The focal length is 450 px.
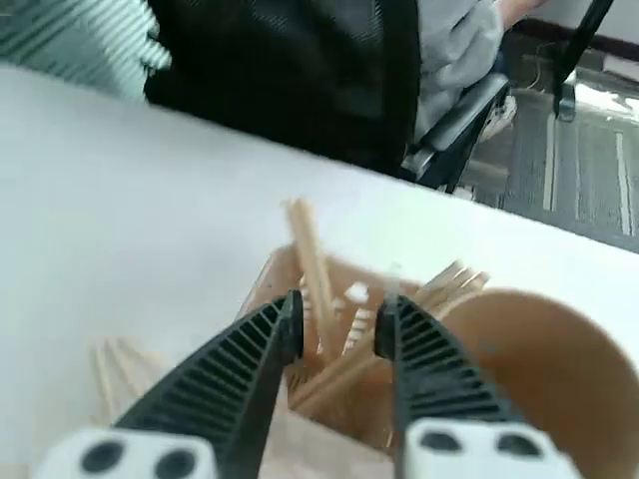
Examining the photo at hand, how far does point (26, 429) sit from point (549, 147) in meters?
1.73

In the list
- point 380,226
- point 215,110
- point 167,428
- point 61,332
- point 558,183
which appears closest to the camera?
point 167,428

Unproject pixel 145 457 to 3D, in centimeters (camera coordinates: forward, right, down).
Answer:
(7.1, -2.6, 3.5)

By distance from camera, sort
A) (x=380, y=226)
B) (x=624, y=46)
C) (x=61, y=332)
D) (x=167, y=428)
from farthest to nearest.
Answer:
(x=624, y=46) > (x=380, y=226) > (x=61, y=332) > (x=167, y=428)

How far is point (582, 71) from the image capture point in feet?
6.16

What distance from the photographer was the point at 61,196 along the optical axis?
409mm

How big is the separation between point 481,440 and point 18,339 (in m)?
0.36

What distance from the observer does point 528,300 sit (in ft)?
0.60

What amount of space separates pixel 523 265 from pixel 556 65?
72.01 inches

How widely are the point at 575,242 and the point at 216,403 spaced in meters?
0.42

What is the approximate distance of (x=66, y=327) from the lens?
0.34m

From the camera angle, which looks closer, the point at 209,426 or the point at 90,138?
the point at 209,426

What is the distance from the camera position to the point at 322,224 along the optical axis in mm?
411

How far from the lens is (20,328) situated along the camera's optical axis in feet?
1.12

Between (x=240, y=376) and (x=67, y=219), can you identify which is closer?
(x=240, y=376)

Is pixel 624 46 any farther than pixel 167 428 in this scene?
Yes

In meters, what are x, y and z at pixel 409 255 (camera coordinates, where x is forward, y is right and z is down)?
(0.398, 0.084, 0.020)

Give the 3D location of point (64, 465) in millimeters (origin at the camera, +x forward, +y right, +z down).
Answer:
(71, -39, 36)

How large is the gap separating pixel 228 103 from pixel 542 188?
127.3cm

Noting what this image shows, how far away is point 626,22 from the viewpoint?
1863 millimetres

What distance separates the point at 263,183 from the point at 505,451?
14.75 inches

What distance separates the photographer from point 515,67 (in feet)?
6.09

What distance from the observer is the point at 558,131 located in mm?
1668
